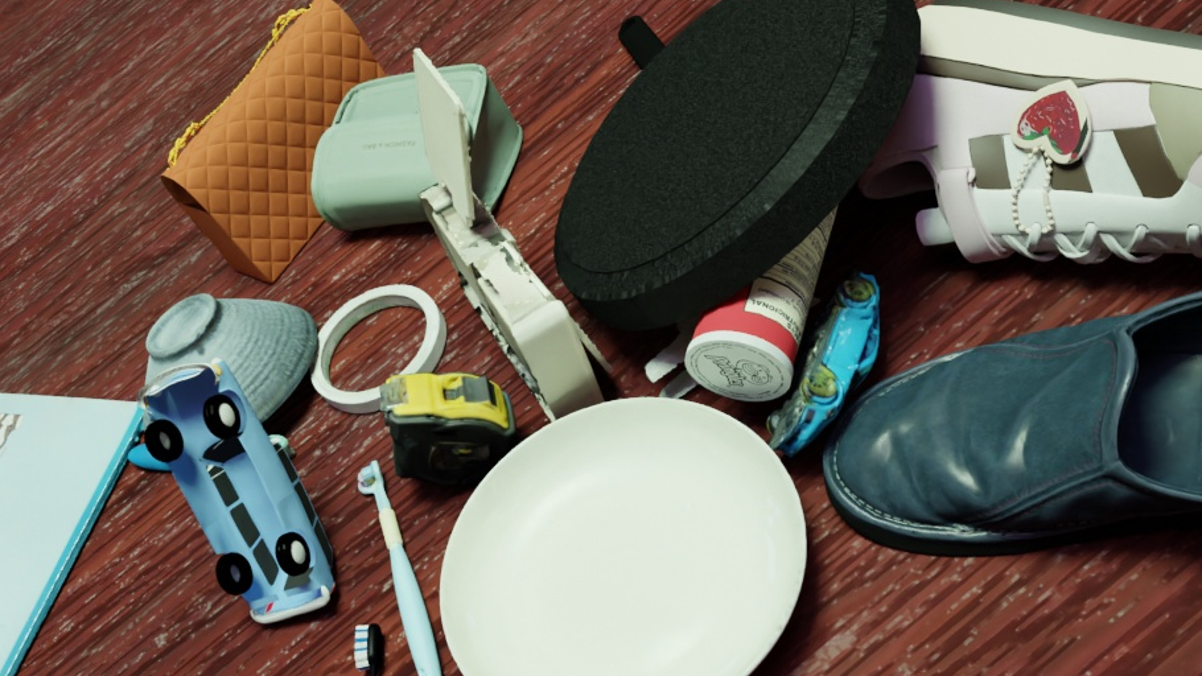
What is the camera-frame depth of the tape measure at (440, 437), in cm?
66.5
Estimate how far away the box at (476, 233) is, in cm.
64.8
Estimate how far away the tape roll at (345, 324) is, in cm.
77.0
